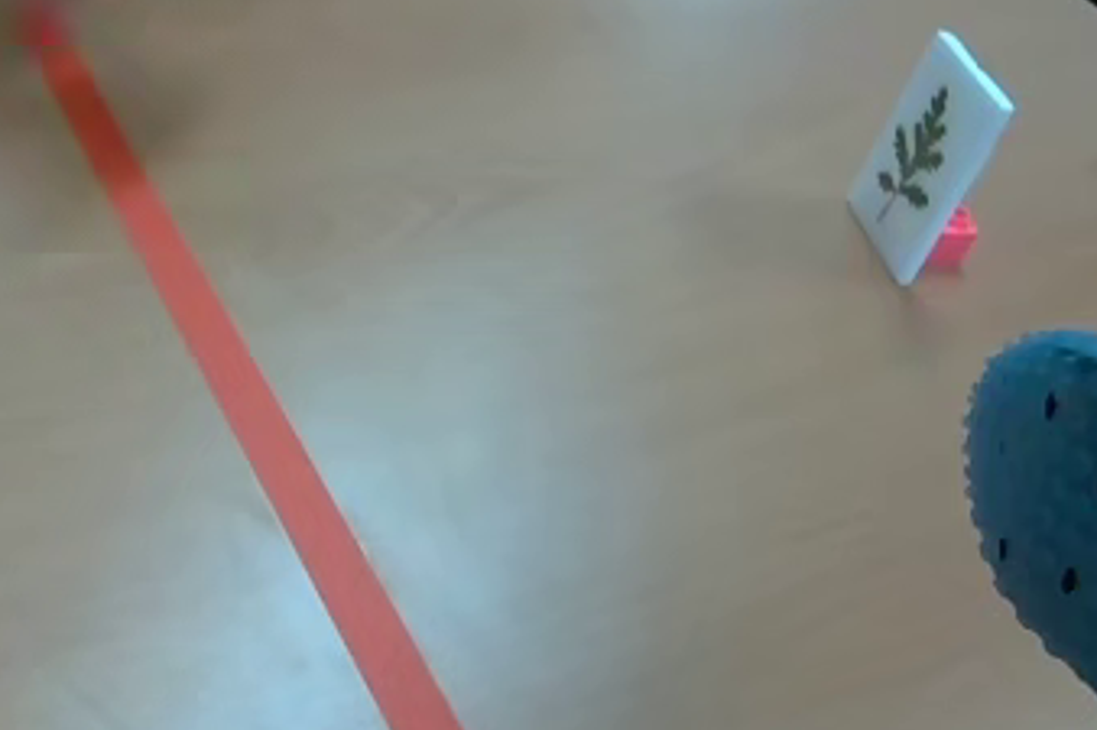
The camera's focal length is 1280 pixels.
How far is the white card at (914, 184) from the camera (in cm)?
53.5
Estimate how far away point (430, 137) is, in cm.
54.6
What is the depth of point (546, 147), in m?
0.552
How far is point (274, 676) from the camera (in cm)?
37.2
